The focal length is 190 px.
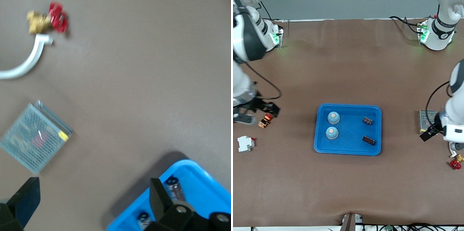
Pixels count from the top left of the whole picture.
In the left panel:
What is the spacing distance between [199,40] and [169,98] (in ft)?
0.42

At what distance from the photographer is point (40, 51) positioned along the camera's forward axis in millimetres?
364

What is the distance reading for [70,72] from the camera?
1.256 ft

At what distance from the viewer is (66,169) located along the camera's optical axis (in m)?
0.42

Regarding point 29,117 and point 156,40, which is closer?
point 29,117

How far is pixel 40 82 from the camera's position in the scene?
15.11 inches

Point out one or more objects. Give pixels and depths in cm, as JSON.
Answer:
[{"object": "capacitor", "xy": [175, 187], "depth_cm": 39.9}]

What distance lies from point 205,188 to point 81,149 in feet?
0.97

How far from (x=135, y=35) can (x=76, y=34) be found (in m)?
0.12

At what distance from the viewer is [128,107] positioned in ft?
1.31

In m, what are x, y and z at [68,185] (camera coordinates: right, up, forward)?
(-0.109, -0.160, 0.422)

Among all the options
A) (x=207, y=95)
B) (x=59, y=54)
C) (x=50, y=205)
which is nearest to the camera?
(x=59, y=54)

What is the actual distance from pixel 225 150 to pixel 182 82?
18.3 centimetres

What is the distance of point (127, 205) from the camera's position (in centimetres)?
43.4

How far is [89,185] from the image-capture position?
42.3 cm

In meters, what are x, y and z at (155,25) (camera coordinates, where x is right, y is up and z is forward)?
(0.079, 0.178, 0.375)

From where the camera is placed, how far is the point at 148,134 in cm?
40.9

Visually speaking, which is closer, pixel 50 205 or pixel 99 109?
pixel 99 109
